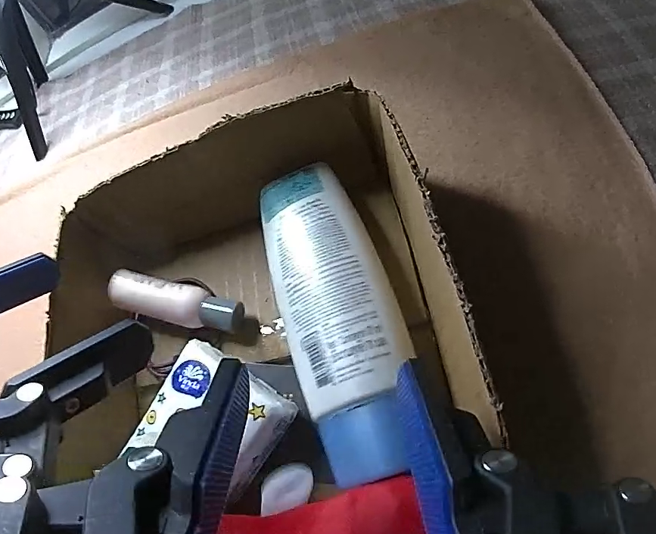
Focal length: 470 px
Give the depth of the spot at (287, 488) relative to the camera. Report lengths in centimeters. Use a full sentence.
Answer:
The estimated depth of the spot at (287, 488) from the camera is 17.8cm.
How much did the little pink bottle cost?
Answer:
Can't tell from the photo.
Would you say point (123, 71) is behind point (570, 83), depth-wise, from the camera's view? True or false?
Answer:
True.
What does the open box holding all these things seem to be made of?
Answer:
It seems to be made of corrugated cardboard.
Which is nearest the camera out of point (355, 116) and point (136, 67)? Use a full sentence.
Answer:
The nearer to the camera, of point (355, 116) and point (136, 67), is point (355, 116).
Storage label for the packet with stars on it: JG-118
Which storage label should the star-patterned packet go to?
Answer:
JG-118
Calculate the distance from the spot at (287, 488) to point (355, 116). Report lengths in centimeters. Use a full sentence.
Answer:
The vector from the spot at (287, 488) to point (355, 116) has a length of 16.1cm.
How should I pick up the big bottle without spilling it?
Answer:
Grip its body, keep the cap closed.
